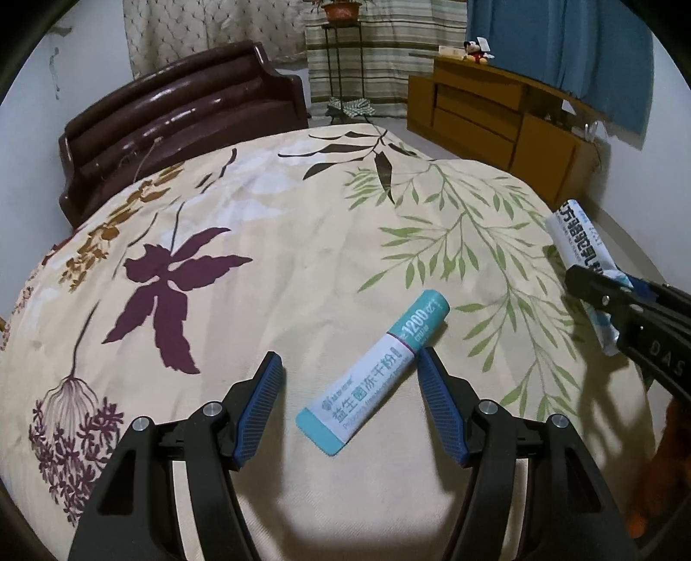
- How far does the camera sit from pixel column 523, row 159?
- 106.0 cm from the camera.
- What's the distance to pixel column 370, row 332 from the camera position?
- 13.2 cm, roughly.
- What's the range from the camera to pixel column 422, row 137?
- Its depth is about 173.5 cm.
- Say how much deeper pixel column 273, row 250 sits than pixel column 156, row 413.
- Pixel column 273, row 250 is 6.7 cm farther back.
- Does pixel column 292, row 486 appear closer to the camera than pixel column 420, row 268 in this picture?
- Yes
